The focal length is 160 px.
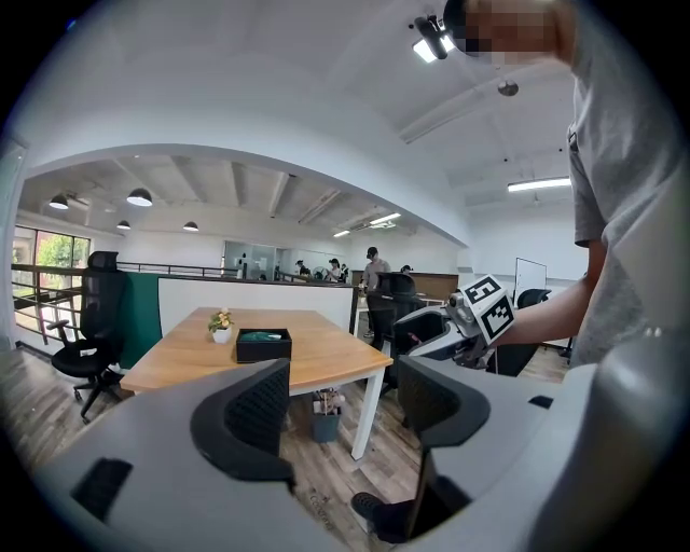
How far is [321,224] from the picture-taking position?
6098 mm

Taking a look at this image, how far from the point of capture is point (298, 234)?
19.368ft

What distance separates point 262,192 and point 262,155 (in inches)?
171.16

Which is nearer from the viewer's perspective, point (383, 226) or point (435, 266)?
point (435, 266)

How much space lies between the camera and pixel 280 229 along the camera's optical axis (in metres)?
5.860

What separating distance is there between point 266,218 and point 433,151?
5.677m

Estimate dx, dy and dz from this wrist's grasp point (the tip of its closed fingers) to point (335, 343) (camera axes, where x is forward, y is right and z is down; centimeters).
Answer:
(71.7, -5.2, 30.3)

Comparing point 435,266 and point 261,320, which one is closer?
point 261,320

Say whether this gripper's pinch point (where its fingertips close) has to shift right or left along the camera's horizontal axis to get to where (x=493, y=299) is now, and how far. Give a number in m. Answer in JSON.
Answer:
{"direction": "right", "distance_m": 0.209}

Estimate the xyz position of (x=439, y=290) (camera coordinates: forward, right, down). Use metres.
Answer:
(4.154, 2.655, 0.395)

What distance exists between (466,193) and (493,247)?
1.488 meters

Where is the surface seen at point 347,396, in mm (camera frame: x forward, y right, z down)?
(1345, 34, 1143)

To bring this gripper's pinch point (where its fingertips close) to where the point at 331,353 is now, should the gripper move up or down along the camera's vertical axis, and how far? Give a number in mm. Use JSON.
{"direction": "down", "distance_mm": 302}

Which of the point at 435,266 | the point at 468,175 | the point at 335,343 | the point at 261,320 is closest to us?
the point at 335,343

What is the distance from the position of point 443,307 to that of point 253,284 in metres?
1.374

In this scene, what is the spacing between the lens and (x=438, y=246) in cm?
441.4

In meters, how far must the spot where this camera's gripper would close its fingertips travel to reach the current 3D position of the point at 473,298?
0.229

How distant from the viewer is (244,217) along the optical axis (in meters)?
5.328

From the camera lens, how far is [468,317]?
0.715ft

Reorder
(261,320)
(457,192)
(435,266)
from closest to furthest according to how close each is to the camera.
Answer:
1. (261,320)
2. (457,192)
3. (435,266)

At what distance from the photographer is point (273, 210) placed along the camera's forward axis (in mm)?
5516

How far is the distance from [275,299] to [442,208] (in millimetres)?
3347

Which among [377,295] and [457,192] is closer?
[377,295]

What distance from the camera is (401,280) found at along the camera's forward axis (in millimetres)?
1096

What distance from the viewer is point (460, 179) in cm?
287.2

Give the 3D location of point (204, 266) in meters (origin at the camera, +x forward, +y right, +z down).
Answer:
(5.169, -5.412, -0.373)

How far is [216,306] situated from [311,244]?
499.3 centimetres
